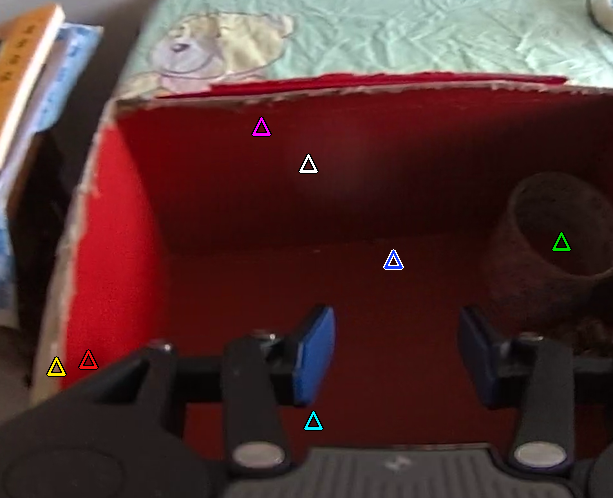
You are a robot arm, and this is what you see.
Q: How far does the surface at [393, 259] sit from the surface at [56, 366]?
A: approx. 22.0 cm
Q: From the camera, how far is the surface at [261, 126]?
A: approx. 22.4 cm
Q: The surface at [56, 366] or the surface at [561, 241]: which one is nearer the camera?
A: the surface at [56, 366]
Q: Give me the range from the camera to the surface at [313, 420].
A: approx. 25.3 cm
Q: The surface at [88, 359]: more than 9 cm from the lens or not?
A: yes
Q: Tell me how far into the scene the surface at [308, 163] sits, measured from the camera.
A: approx. 24.9 cm
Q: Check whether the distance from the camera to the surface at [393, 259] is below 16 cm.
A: no
